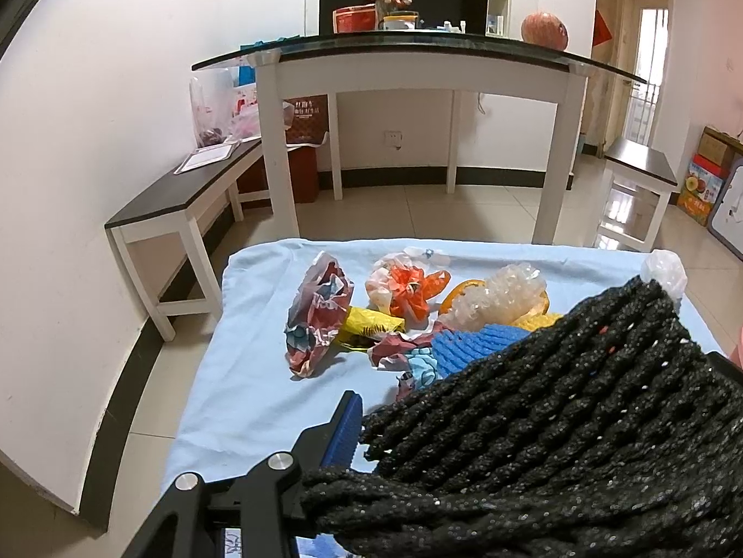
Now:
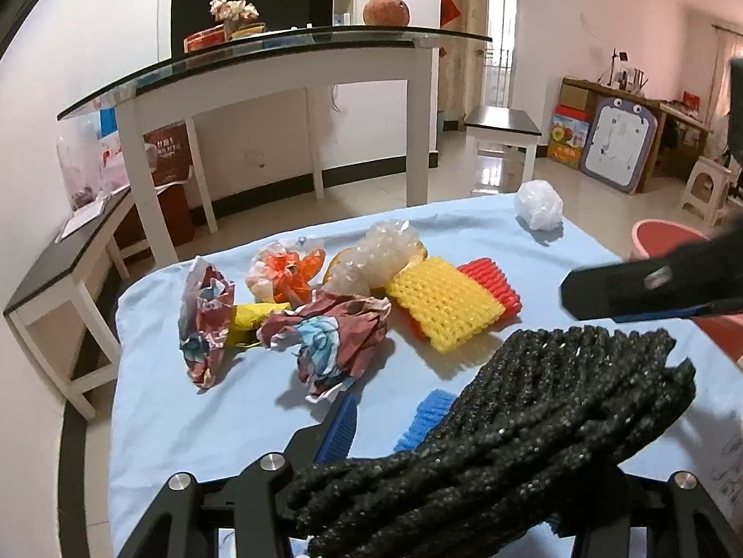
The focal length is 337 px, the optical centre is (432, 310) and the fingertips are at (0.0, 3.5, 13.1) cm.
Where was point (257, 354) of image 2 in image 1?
[360, 360]
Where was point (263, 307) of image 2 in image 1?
[378, 317]
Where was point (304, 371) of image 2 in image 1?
[403, 396]
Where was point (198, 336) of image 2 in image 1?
[307, 328]
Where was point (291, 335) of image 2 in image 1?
[400, 363]
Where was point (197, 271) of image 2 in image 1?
[319, 266]
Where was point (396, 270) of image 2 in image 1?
[517, 316]
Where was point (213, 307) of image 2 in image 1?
[327, 307]
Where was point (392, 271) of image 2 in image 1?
[513, 317]
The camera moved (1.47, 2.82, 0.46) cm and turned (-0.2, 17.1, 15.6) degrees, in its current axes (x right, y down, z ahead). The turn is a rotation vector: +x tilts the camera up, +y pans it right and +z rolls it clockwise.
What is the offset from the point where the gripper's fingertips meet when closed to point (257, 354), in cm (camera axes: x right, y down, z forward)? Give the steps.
Match in image 1: (360, 360)
Lens distortion: too large to triangulate
Depth by eye ≈ 22.6 cm
Right of the camera ≈ -13.1 cm
Down from the camera ≈ 3.4 cm
From the fingertips = (right, down, depth) − fingertips = (-13.1, 3.4, 22.6) − (0.0, 3.5, 13.1) = (-13.1, -0.1, 9.5) cm
Would closing now pinch that exact spot? no
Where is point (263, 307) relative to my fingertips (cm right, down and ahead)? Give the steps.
Match in image 1: (378, 317)
Lens distortion: large, but it has little effect on this depth
Without the rotation = (378, 317) rotated by (0.2, -17.1, -15.6) degrees = (272, 347)
Parallax in y = 347 − 307 = 40 px
Pixels from centre = 347 − 310 = 37 px
Depth = (focal length × move down − pixels from centre × move ahead) ÷ parallax = (337 × 2.82 − 37 × 0.46) ÷ 40 = (950.34 − 17.02) ÷ 40 = 933.32 ÷ 40 = 23.3 cm
Right of the camera ≈ -12.8 cm
Down from the camera ≈ -0.2 cm
From the fingertips = (right, down, depth) − fingertips = (-12.8, -0.2, 23.3) − (0.0, 3.5, 13.1) = (-12.8, -3.7, 10.2) cm
Would closing now pinch that exact spot? no
